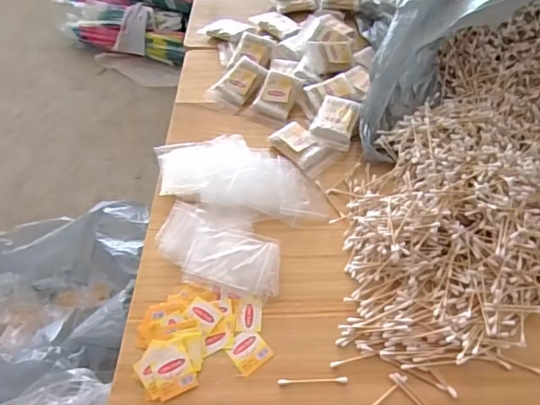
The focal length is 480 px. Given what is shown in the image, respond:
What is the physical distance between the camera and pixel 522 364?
477mm

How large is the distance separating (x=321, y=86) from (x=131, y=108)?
0.931 meters

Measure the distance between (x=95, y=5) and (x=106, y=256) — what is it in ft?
3.502

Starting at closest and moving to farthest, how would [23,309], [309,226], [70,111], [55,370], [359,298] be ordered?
[359,298] < [309,226] < [55,370] < [23,309] < [70,111]

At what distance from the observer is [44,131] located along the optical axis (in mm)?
1465

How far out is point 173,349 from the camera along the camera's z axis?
49.7 centimetres

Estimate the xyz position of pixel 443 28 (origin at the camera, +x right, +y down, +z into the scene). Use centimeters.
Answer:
(24.3, -24.4, 66.6)

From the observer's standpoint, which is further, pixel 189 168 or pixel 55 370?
pixel 55 370

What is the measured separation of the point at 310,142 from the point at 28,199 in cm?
98.5

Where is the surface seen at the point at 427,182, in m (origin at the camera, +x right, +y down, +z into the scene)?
(0.192, -0.024, 0.580)

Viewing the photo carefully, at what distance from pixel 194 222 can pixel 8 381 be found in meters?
0.500

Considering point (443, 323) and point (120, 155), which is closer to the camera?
point (443, 323)

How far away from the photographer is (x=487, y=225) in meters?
0.538

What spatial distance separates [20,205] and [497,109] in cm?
119.8

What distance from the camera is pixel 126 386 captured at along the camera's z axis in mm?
478

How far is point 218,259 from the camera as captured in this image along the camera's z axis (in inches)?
21.77

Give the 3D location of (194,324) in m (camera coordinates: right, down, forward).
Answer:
(-0.080, 0.129, 0.515)

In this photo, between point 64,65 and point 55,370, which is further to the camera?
point 64,65

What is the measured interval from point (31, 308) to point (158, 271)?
0.613 meters

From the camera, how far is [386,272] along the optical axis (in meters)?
0.539

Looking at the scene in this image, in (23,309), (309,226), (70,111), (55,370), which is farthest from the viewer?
(70,111)

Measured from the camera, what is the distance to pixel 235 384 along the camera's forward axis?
1.580ft

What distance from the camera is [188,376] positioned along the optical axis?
48.5 centimetres
